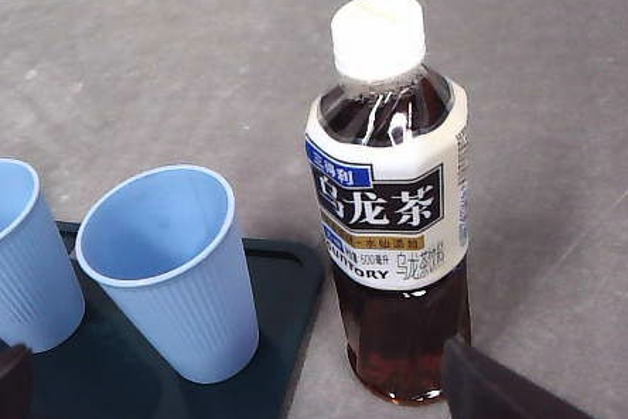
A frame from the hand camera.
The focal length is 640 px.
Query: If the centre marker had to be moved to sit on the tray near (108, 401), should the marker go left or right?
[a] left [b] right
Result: a
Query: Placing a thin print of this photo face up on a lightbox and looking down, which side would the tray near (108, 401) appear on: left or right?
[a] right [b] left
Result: b
